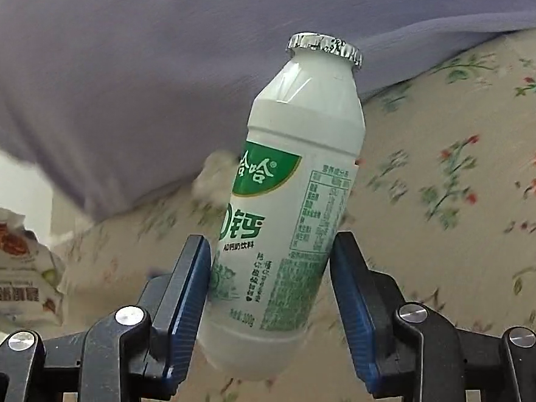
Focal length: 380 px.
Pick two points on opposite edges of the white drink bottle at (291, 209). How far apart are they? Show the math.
True span ≈ 3.2 cm
Edges: (231, 194), (339, 221)
Apparent span = sqrt((339 - 231)^2 + (221 - 194)^2) = 111 px
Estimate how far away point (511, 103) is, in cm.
18.5
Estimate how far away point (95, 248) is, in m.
0.340
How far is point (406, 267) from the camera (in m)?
0.186
